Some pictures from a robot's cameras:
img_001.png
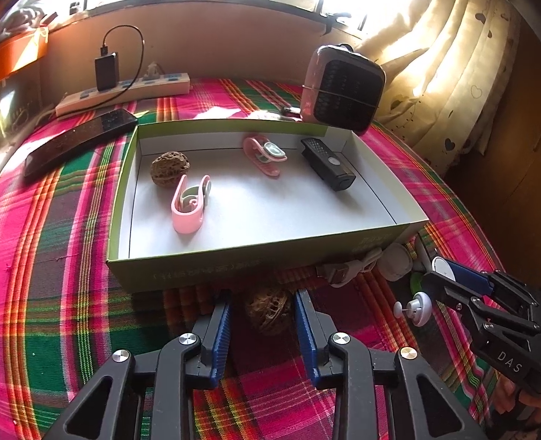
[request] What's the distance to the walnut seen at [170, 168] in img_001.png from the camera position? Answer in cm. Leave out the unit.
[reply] 15.4
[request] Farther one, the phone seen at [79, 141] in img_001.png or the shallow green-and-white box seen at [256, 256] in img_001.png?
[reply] phone
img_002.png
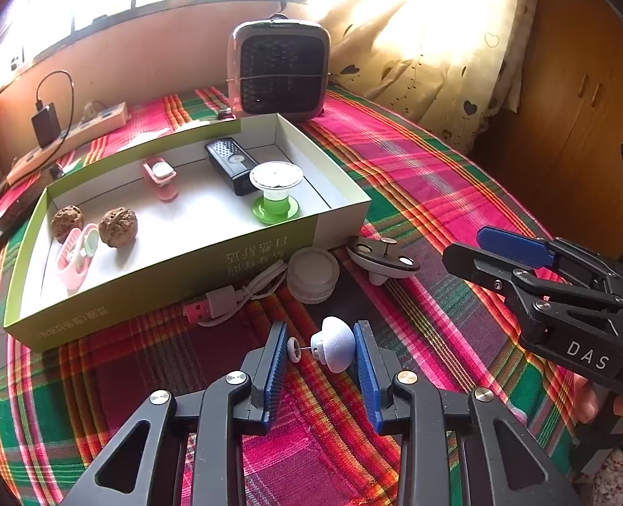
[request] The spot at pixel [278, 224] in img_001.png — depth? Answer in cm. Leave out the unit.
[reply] 17.0
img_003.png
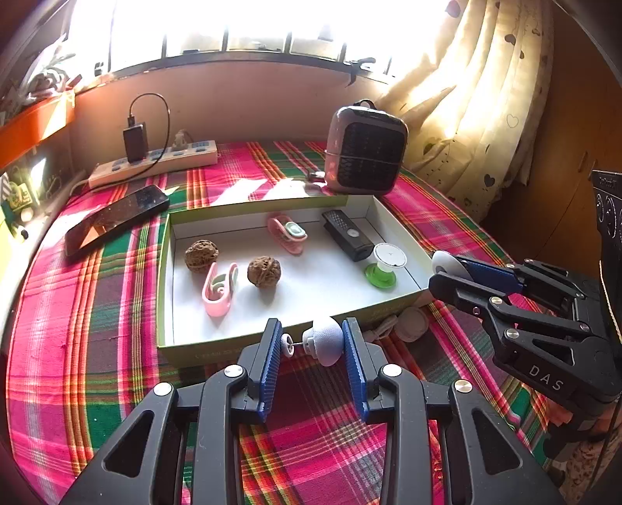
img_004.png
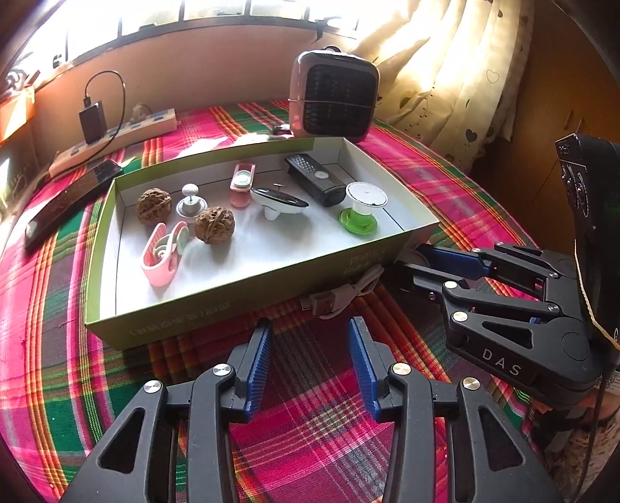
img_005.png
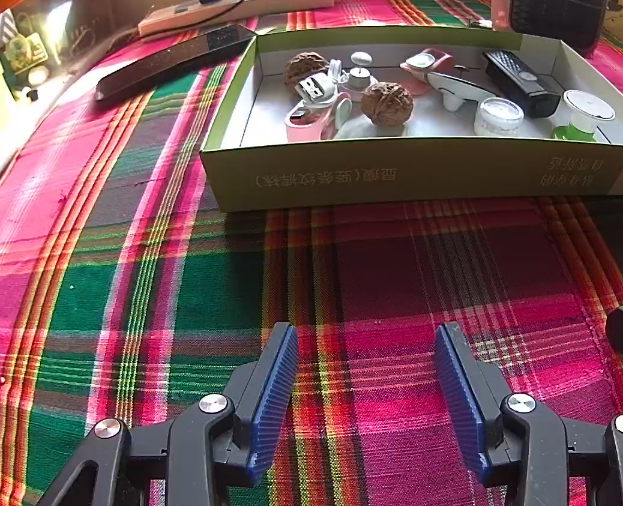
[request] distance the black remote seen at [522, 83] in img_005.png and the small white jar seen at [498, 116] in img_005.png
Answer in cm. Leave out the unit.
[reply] 4.7
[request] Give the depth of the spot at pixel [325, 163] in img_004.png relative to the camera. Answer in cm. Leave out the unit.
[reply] 25.2
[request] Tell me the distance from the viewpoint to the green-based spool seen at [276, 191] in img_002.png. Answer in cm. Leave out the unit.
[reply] 15.5
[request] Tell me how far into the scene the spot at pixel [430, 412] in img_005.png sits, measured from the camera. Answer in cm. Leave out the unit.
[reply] 10.7
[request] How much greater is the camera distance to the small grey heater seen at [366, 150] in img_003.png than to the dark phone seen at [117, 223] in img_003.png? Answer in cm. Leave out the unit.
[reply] 8.2
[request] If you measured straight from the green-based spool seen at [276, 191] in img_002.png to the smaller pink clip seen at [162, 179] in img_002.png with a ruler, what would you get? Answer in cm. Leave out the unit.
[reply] 9.2
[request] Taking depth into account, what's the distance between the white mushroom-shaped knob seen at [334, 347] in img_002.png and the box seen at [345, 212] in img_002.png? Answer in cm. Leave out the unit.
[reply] 7.5
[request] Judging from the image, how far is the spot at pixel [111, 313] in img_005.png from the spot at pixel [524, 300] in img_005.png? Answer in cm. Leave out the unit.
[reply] 17.3
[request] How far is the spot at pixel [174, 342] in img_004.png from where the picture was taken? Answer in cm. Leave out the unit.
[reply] 11.6
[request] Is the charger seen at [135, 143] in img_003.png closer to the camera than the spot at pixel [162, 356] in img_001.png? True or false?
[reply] False.
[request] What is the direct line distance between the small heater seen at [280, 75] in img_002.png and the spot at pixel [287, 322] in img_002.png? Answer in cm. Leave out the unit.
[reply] 25.6
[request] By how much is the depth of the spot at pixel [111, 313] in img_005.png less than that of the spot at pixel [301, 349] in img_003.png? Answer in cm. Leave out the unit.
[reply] 2.5
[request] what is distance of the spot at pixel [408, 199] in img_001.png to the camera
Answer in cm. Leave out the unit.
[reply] 19.0
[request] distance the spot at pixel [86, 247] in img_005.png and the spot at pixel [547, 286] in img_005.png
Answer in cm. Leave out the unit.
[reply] 22.2
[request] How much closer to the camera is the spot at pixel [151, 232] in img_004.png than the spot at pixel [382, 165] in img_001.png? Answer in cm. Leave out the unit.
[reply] 5.7
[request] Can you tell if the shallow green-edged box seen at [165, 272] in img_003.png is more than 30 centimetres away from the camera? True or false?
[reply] False.
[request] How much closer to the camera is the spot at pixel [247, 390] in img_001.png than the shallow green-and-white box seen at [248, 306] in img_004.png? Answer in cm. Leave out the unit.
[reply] 3.5
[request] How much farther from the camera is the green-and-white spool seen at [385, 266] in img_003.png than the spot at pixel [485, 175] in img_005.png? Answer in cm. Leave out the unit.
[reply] 7.1
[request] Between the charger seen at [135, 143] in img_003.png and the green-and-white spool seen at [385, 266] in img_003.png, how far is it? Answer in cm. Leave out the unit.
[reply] 42.9
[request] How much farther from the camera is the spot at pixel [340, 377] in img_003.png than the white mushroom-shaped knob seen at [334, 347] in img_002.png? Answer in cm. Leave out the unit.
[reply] 5.9
